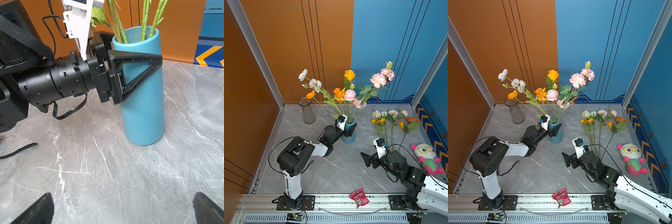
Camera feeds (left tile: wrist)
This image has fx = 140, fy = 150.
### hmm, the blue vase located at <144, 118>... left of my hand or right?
right

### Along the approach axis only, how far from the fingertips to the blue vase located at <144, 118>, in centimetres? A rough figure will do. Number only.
19

